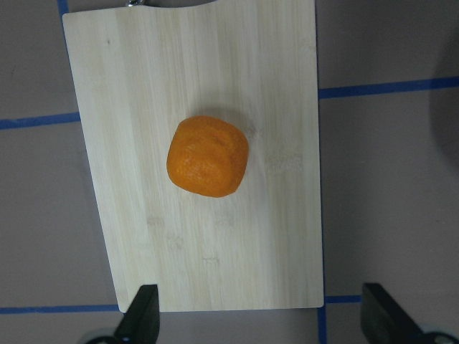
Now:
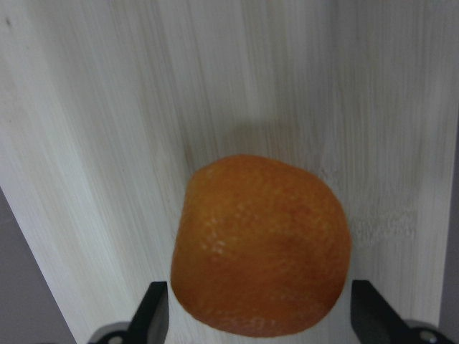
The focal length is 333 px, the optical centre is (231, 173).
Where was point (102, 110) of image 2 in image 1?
[146, 88]
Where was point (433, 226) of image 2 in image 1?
[311, 163]
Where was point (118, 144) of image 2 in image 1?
[152, 107]
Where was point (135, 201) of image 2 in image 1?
[156, 140]
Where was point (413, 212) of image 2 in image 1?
[300, 154]
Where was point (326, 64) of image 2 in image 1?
[256, 74]
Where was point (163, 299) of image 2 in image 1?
on the gripper
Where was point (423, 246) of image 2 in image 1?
[307, 175]
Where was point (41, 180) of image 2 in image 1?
[106, 124]
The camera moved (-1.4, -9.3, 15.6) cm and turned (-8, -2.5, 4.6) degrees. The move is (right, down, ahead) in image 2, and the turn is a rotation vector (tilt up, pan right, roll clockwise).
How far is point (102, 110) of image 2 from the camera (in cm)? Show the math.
In image 1: (146, 88)
Lens distortion: small
Corrected for the turn = (146, 88) rotated by (8, 2.5, -4.6) degrees = (149, 45)
Disparity in y = 45 - 110 = -65 px
Pixels from centre = 45 - 173 = -128 px
Depth = (focal length * move down - pixels from centre * move ahead) / disparity = (333 * (-9.3) - (-128) * 15.6) / (-65) = (-3096.9 - (-1996.8)) / (-65) = -1100.1 / (-65) = 16.9 cm
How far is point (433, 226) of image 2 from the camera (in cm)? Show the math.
In image 1: (311, 163)
Lens distortion: small
Corrected for the turn = (311, 163) rotated by (8, 2.5, -4.6) degrees = (325, 108)
Disparity in y = 108 - 226 = -118 px
Pixels from centre = 108 - 173 = -65 px
Depth = (focal length * move down - pixels from centre * move ahead) / disparity = (333 * (-9.3) - (-65) * 15.6) / (-118) = (-3096.9 - (-1014)) / (-118) = -2082.9 / (-118) = 17.7 cm
